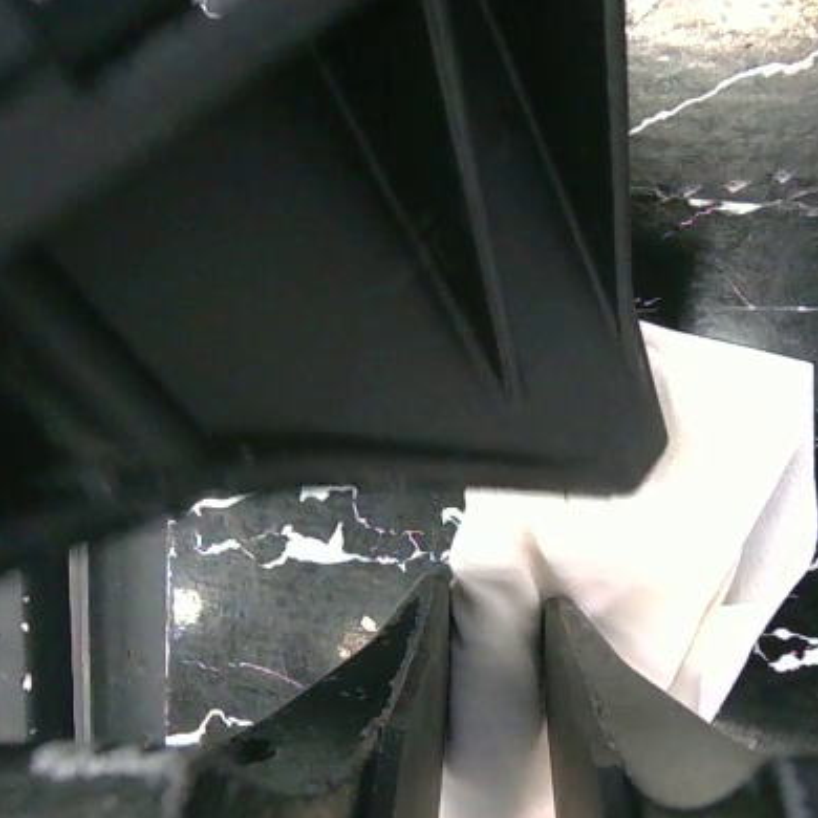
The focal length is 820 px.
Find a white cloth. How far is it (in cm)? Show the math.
Pixel: (680, 567)
Edge pixels: (462, 521), (731, 688)
Span in the image = √((731 − 462)² + (688 − 521)²) = 317 px
True span ≈ 5.6 cm
Distance from the camera = focal length × true span ÷ span in the image = 820 × 5.6 ÷ 317 = 14.5 cm
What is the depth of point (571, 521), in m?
0.14
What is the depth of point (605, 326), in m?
0.10
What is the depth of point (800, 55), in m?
0.13
